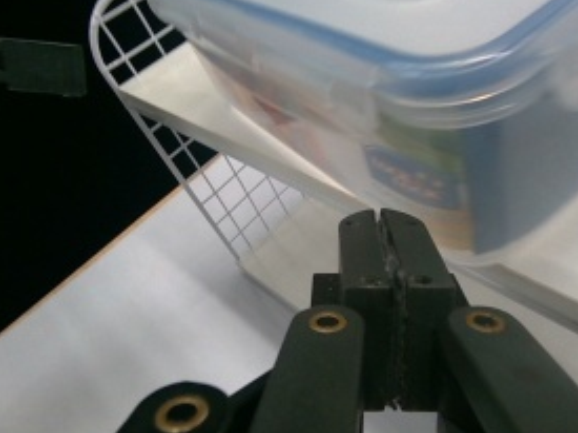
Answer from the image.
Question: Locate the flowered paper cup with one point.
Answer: I can't see the flowered paper cup here.

